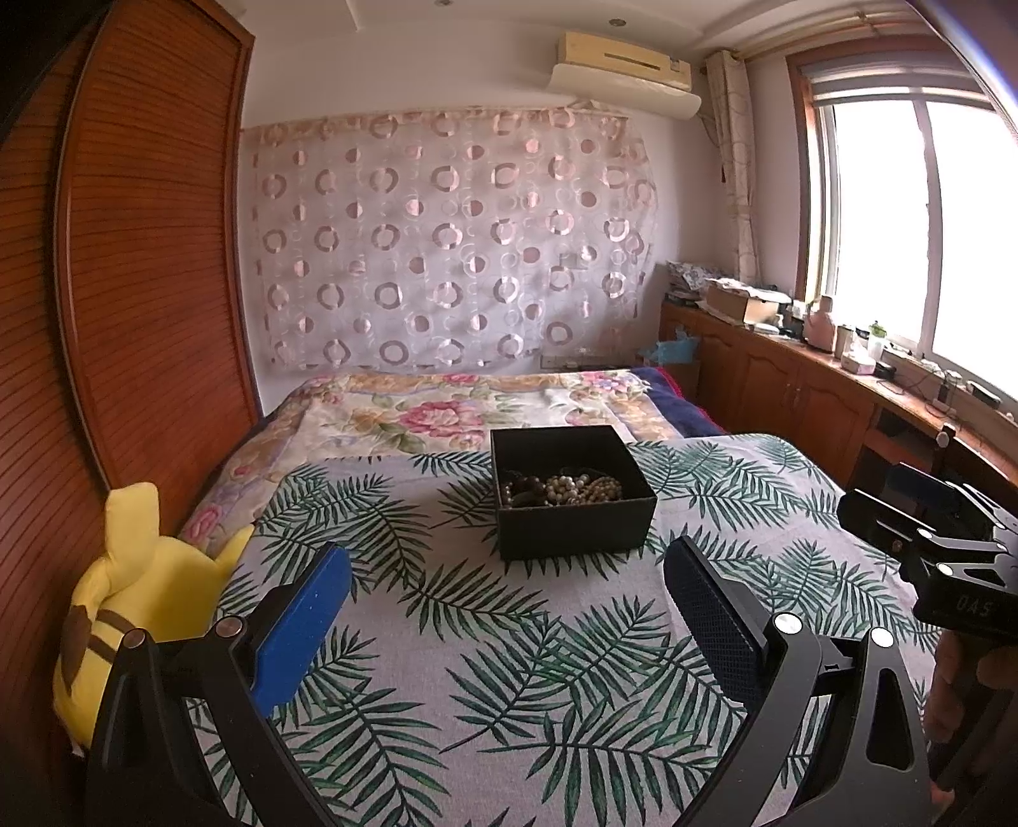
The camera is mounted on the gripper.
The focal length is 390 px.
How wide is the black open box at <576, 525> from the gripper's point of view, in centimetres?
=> I'd put it at 13.7 centimetres.
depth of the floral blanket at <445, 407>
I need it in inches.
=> About 50.4 inches from the camera.
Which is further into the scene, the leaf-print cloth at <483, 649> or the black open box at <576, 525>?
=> That would be the black open box.
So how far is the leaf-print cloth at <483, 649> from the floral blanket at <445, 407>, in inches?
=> Roughly 42.7 inches in a straight line.
